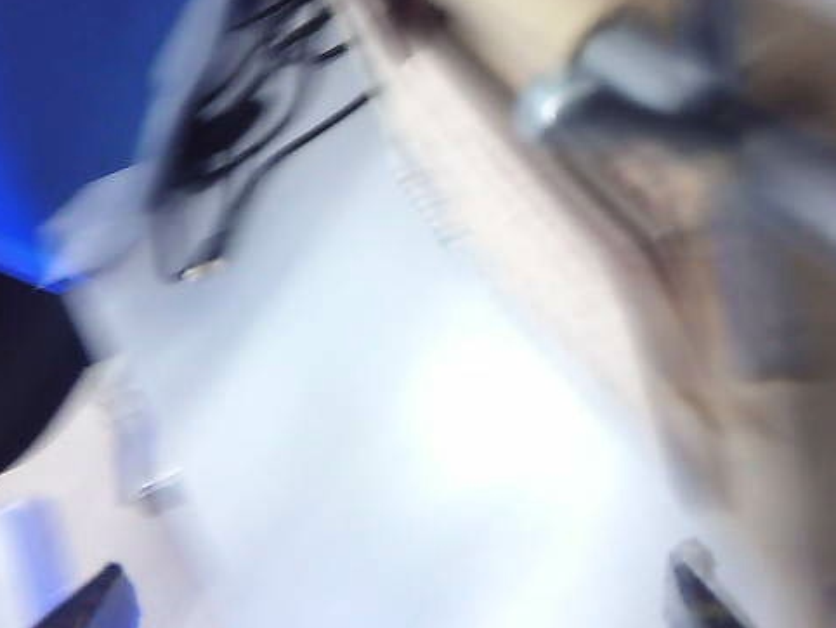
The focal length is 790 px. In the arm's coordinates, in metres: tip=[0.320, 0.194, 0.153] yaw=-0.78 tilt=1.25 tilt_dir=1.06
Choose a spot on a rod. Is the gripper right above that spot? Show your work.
Rod: pixel (672, 59)
Going straight down, the gripper lands: below the picture
Error right in the picture ≈ 0.048 m
Error up in the picture ≈ 0.046 m
Picture right, in the arm's axes = (cos(yaw), sin(yaw)) = (cos(-0.78), sin(-0.78)) = (0.711, -0.703)
Picture up, in the arm's axes = (-sin(yaw), cos(yaw)) = (0.703, 0.711)
Move = error right × picture right + error up × picture up = 0.048 × (0.711, -0.703) + 0.046 × (0.703, 0.711) = (0.066, -0.001) m
Goal = tip + move = (0.320, 0.194) + (0.066, -0.001) = (0.386, 0.193) m
Length of the move = √(0.066² + (-0.001)²) = 0.066 m
Lined up (within 0.02 m)? 0.066 ≥ 0.02, so no
